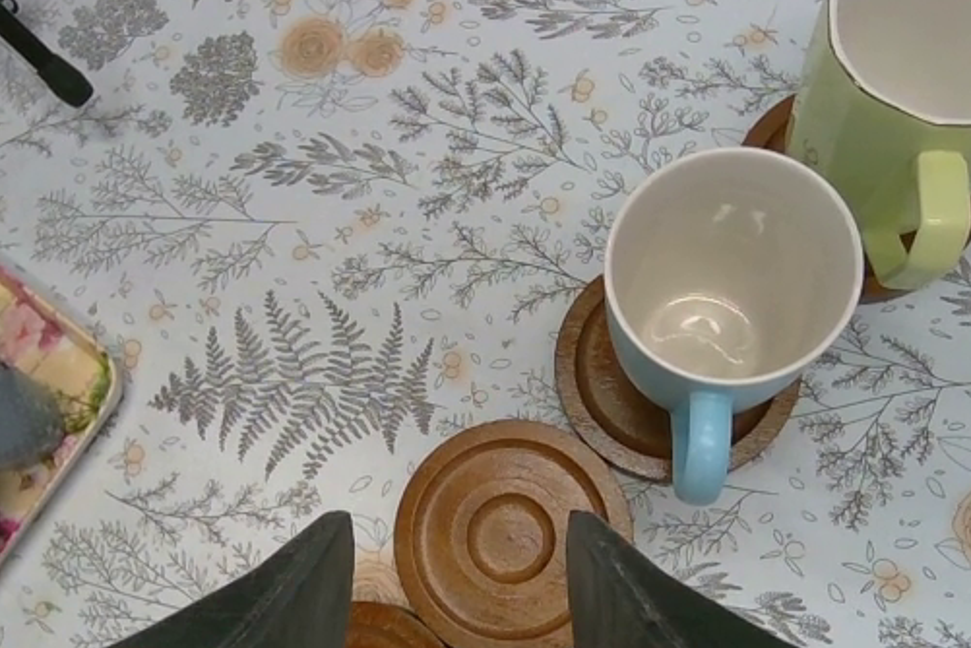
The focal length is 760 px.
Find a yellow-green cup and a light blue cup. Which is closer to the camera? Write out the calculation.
Yellow-green cup: at (921, 72), depth ≈ 27.1 cm
Light blue cup: at (727, 286), depth ≈ 33.1 cm
Comparison: 27.1 < 33.1
Closer: yellow-green cup
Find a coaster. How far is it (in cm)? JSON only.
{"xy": [611, 402], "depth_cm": 35.0}
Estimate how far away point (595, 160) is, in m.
0.387
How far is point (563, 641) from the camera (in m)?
0.332
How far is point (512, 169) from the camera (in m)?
0.395
